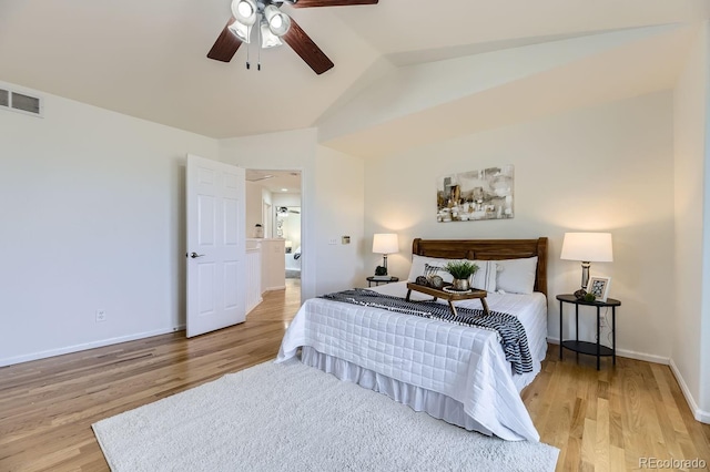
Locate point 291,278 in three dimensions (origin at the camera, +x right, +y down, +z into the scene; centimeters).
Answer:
(-178, 119, 905)

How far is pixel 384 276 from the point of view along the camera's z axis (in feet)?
14.8

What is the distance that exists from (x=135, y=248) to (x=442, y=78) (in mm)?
3762

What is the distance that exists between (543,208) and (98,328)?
16.1 feet

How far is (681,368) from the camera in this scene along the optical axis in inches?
96.7

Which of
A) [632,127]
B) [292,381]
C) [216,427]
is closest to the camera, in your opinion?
[216,427]

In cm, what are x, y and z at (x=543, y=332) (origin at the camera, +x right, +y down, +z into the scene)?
(178, 92, 307)

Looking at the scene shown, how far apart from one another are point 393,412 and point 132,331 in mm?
3156

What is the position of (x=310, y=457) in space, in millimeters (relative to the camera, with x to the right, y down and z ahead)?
(-231, 1140, 1670)

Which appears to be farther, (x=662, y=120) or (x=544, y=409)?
(x=662, y=120)

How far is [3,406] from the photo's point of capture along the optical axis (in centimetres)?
221

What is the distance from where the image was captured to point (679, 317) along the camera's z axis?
2.60 metres

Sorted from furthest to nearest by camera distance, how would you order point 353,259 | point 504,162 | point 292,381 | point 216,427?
1. point 353,259
2. point 504,162
3. point 292,381
4. point 216,427

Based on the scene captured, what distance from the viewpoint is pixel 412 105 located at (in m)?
3.38

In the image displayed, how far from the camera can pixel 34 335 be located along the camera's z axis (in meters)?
3.01

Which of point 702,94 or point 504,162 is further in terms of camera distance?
point 504,162

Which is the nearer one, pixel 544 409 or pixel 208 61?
pixel 544 409

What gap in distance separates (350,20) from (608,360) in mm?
3763

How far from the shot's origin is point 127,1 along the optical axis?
2295mm

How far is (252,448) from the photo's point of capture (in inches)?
68.6

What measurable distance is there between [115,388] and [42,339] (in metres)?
1.29

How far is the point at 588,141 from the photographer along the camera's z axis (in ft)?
10.6

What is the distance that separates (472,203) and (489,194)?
0.23 m
